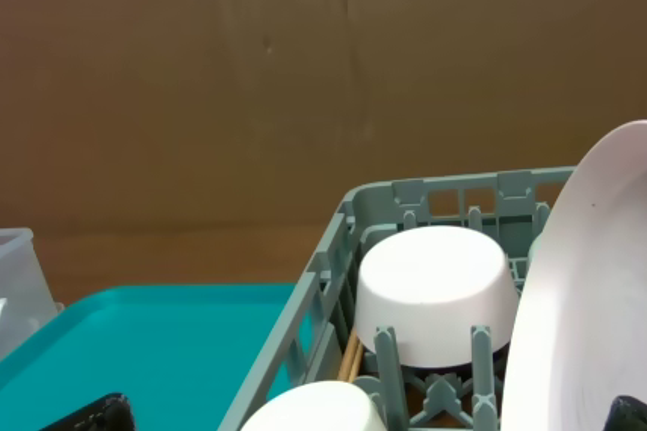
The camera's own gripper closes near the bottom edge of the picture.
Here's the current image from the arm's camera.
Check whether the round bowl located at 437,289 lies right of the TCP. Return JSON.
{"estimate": true}
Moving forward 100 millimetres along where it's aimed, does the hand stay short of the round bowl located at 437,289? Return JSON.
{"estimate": true}
